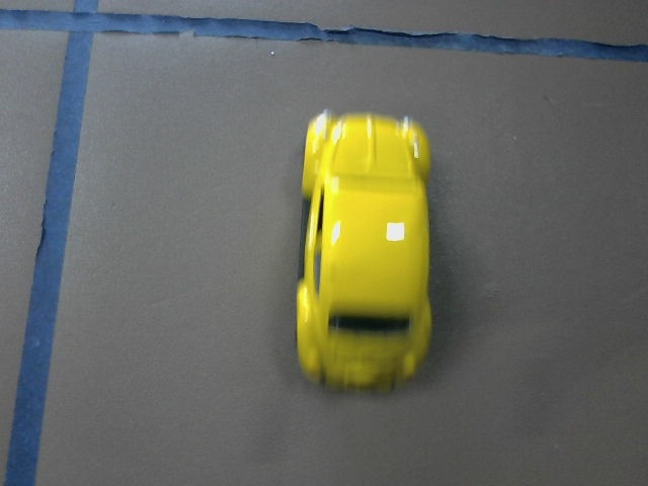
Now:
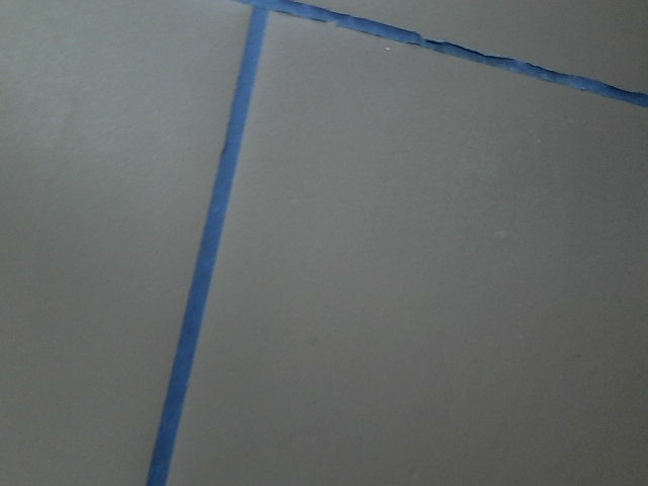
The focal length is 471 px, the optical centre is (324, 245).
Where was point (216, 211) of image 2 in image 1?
[39, 341]
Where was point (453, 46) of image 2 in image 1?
[365, 31]
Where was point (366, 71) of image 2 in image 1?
[245, 88]
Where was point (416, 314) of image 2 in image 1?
[384, 442]
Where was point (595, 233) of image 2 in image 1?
[630, 254]
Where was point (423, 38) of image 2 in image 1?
[322, 30]
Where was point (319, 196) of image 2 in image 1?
[201, 285]
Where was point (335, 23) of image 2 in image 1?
[192, 32]
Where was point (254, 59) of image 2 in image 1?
[78, 102]
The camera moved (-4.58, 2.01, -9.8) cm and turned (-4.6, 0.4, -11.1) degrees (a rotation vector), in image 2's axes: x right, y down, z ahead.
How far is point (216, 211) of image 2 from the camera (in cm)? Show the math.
In image 1: (39, 341)
Lens distortion: small
Corrected for the turn = (39, 341) rotated by (4.6, -0.4, 11.1) degrees = (27, 246)
Parallax in x = 27 - 216 = -189 px
Pixels from centre = 27 - 324 = -297 px
Depth = (focal length * move right - pixels from centre * move ahead) / parallax = (471 * (-4.58) - (-297) * (-9.8)) / (-189) = (-2157.18 - 2910.6) / (-189) = -5067.78 / (-189) = 26.8 cm
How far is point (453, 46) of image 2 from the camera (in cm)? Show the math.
In image 1: (365, 31)
Lens distortion: small
Corrected for the turn = (365, 31) rotated by (4.6, -0.4, 11.1) degrees = (409, -4)
Parallax in y = -4 - 46 = -50 px
Pixels from centre = -4 - 245 = -249 px
Depth = (focal length * move down - pixels from centre * move ahead) / parallax = (471 * 2.01 - (-249) * (-9.8)) / (-50) = (946.71 - 2440.2) / (-50) = -1493.49 / (-50) = 29.9 cm
